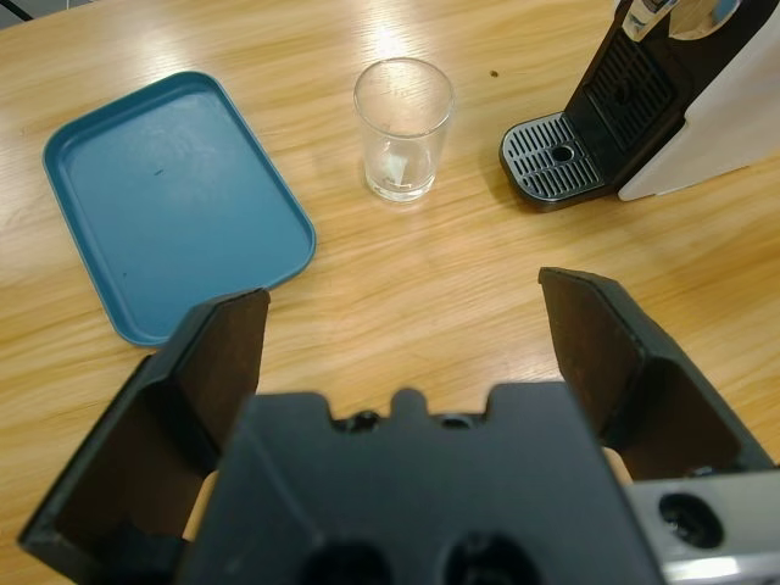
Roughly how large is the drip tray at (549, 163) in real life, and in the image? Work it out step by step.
Physical span ≈ 8.5 cm
Edges: (525, 123), (570, 202)
Apparent span = √((570 - 525)² + (202 - 123)²) = 91 px
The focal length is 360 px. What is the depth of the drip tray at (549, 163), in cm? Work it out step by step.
Distance = focal length · physical span / apparent span = 360 · 8.5 / 91 = 33.6 cm
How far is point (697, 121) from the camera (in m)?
0.237
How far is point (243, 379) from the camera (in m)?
0.102
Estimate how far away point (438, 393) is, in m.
0.284
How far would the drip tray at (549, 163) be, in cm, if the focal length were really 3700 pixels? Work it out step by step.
Distance = focal length · physical span / apparent span = 3700 · 8.5 / 91 = 345.6 cm
